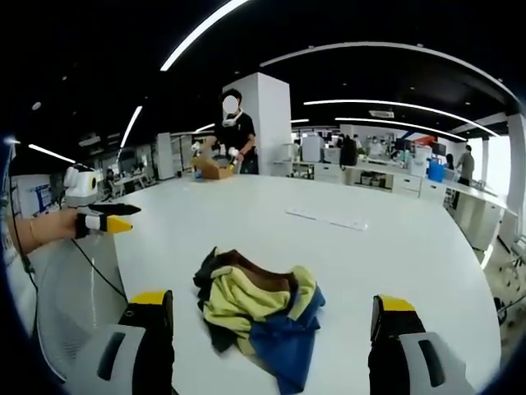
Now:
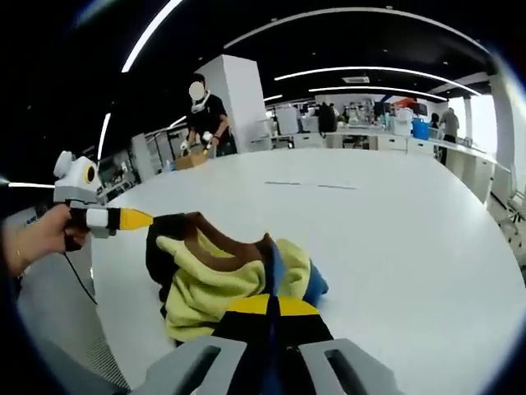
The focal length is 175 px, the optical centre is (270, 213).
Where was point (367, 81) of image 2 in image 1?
[392, 116]
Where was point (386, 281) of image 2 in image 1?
[368, 305]
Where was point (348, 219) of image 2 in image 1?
[350, 256]
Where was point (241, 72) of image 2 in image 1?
[273, 92]
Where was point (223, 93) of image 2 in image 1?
[254, 111]
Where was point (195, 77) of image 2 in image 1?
[230, 92]
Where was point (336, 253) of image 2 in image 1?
[335, 281]
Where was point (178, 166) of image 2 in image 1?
[203, 176]
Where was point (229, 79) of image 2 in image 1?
[261, 98]
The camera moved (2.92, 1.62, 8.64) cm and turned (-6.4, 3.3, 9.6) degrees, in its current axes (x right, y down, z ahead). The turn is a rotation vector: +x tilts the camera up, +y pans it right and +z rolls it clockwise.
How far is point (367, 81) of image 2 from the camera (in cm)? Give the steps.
In image 1: (392, 116)
Lens distortion: too large to triangulate
Depth ~ 370.7 cm
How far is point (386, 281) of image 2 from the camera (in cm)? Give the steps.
In image 1: (368, 305)
Lens distortion: too large to triangulate
Depth ~ 16.4 cm
